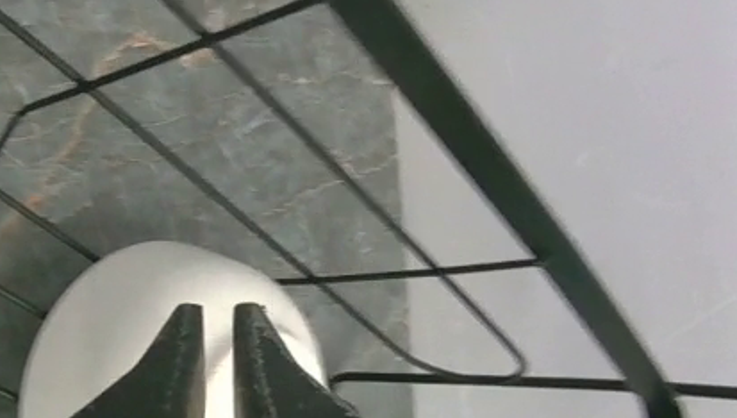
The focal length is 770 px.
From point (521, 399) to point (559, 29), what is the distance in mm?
203

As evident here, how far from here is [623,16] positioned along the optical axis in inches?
16.50

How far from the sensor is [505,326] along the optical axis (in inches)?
18.02

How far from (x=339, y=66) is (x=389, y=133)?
52mm

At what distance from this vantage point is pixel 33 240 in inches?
10.04

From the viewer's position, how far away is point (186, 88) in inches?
12.46

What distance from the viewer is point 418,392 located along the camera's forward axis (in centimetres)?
46.1

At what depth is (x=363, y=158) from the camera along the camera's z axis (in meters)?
0.41

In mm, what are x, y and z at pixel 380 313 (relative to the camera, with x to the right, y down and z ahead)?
(5, 56, 423)

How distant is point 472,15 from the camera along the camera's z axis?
46.3 cm

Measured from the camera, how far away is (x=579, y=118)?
435mm

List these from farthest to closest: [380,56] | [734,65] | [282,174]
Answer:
[734,65] → [282,174] → [380,56]

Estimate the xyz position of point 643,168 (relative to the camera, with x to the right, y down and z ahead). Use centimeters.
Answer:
(13.4, -2.0, 41.8)

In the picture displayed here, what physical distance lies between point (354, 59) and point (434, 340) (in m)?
0.17

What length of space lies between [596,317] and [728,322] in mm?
174

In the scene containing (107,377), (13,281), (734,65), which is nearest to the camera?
(107,377)

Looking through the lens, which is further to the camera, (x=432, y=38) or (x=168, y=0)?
(x=432, y=38)

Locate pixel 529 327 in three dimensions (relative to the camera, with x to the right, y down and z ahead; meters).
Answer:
(0.086, 0.066, 0.450)

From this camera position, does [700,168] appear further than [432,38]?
No

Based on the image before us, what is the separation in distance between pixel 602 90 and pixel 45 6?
0.935ft

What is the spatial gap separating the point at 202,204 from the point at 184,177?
0.01m

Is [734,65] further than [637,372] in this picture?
Yes

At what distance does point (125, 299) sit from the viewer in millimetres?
229
